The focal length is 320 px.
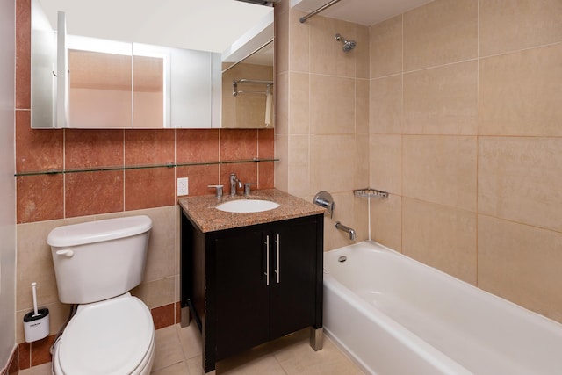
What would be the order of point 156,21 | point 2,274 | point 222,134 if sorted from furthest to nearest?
point 222,134, point 156,21, point 2,274

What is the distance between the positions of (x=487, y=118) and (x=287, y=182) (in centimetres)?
120

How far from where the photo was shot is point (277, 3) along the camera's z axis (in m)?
2.12

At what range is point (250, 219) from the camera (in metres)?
1.55

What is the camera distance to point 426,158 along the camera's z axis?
2.03m

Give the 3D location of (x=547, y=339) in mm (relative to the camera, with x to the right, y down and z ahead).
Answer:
(1221, 696, 1449)

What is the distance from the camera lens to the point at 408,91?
2115 mm

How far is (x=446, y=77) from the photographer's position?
1.87 m

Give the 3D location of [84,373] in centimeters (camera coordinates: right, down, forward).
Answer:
(-69, 65, 111)

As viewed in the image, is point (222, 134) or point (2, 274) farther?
point (222, 134)

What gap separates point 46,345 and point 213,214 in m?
1.17

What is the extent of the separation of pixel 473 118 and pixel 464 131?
0.26 ft

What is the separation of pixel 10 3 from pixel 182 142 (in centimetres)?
100

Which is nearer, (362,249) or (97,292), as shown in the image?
(97,292)

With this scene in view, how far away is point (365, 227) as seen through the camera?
2.51 metres

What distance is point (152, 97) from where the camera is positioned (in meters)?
1.75

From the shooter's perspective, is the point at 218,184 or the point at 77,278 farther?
the point at 218,184

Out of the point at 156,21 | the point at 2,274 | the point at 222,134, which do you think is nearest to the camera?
the point at 2,274

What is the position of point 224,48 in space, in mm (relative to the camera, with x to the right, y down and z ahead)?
(-347, -849, 1936)

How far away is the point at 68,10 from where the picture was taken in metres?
1.55

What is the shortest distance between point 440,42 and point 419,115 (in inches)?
17.1

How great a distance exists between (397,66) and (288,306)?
173 centimetres

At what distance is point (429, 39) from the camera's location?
76.9 inches
